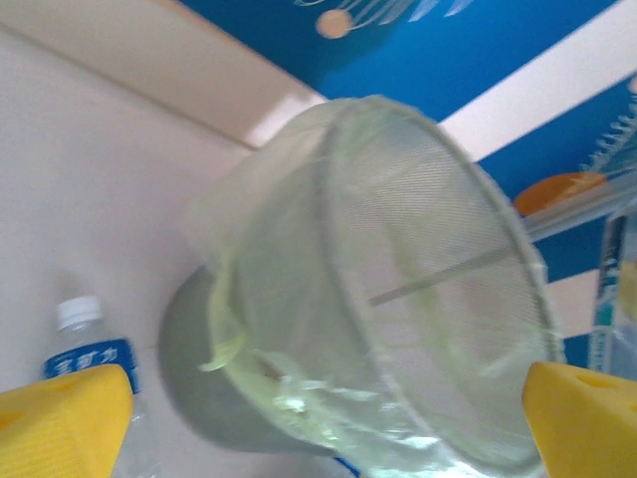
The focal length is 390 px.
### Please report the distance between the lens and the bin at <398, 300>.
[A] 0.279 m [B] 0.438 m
B

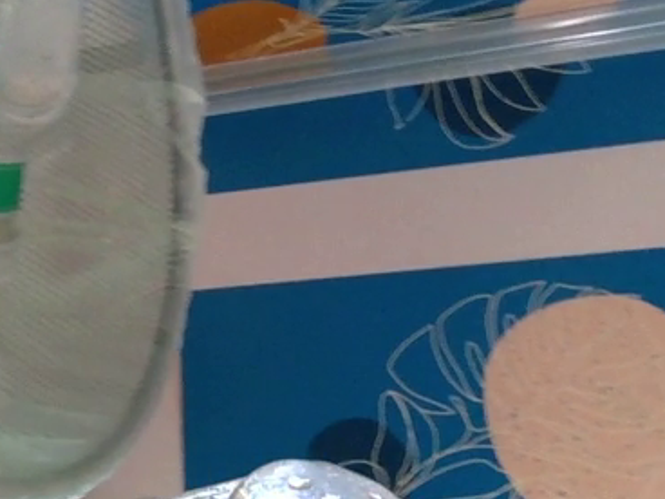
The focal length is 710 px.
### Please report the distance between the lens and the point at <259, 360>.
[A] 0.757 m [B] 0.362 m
A

